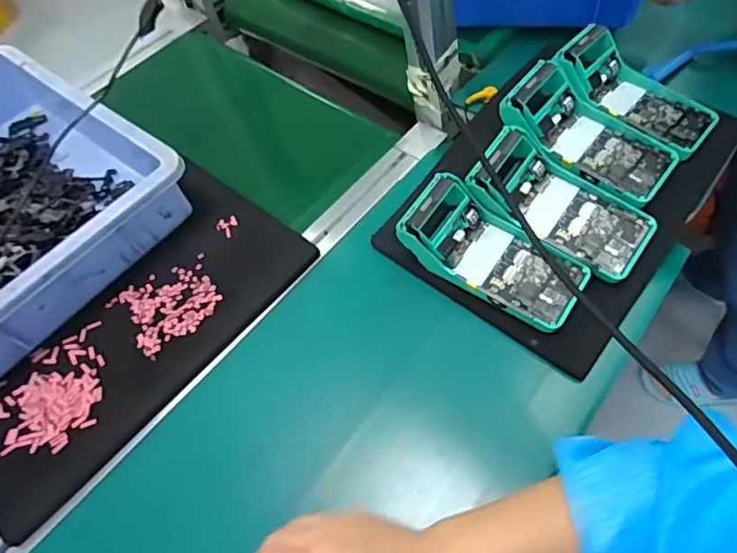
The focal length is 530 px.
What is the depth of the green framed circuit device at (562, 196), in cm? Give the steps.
Endpoints: (486, 152), (641, 255)
True size ≈ 18.3 cm
Apparent size = √((641 - 486)² + (255 - 152)²) = 186 px
Distance = focal length · true size / apparent size = 530 · 18.3 / 186 = 52.1 cm
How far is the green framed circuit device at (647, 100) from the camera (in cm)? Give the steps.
Endpoints: (567, 42), (700, 144)
True size ≈ 17.9 cm
Apparent size = √((700 - 567)² + (144 - 42)²) = 168 px
Distance = focal length · true size / apparent size = 530 · 17.9 / 168 = 56.5 cm
